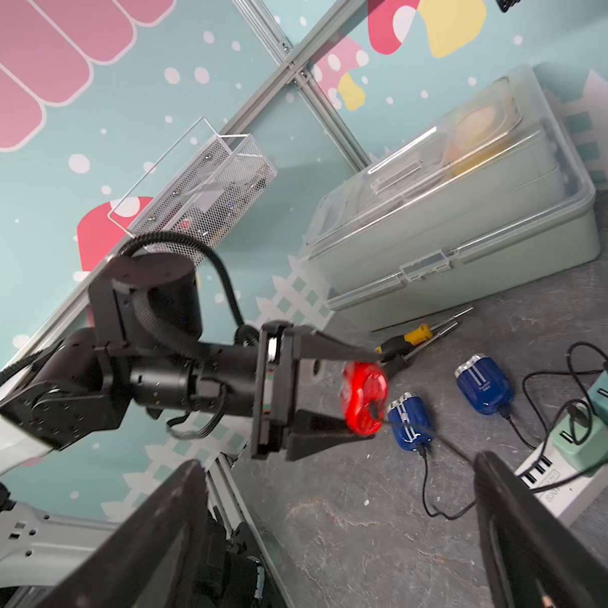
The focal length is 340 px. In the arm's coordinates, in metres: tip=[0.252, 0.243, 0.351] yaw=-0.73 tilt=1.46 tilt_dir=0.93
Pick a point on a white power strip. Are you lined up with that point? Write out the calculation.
White power strip: pixel (567, 501)
Spot straight below the gripper: below the image
Error right in the image ≈ 0.024 m
Error up in the image ≈ 0.106 m
Image right, in the arm's axes = (cos(yaw), sin(yaw)) = (cos(-0.73), sin(-0.73)) = (0.745, -0.667)
Image up, in the arm's axes = (-sin(yaw), cos(yaw)) = (0.667, 0.745)
Move = error right * image right + error up * image up = 0.024 * (0.745, -0.667) + 0.106 * (0.667, 0.745) = (0.089, 0.063) m
Target = tip + move = (0.252, 0.243) + (0.089, 0.063) = (0.341, 0.306) m
Length of the move = sqrt(0.089^2 + 0.063^2) = 0.109 m
Lined up (within 0.02 m)? 0.109 >= 0.02, so no
